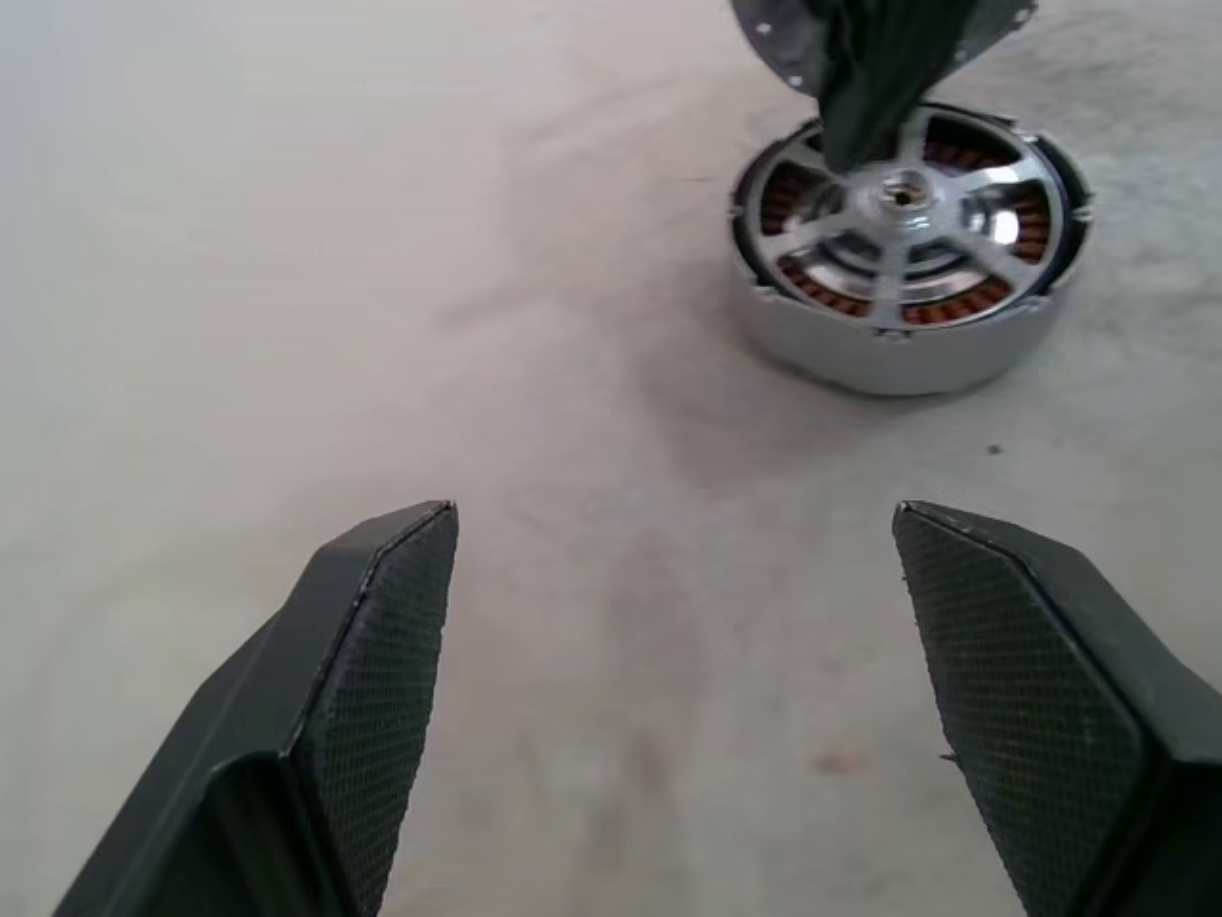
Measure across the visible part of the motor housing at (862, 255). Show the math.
Real span ~ 7.3 cm
Opposite edges: (739, 268), (1086, 232)
Span in the image = sqrt((1086 - 739)**2 + (268 - 232)**2) = 349 px
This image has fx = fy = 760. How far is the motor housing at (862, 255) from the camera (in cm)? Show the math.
Distance = focal length * real span / span in the image = 760 * 7.3 / 349 = 15.9 cm
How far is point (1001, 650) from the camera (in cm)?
7.7
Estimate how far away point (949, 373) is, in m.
0.17
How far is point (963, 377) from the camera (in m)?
0.17
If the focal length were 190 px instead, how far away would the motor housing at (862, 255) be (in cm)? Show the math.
Distance = focal length * real span / span in the image = 190 * 7.3 / 349 = 4.0 cm
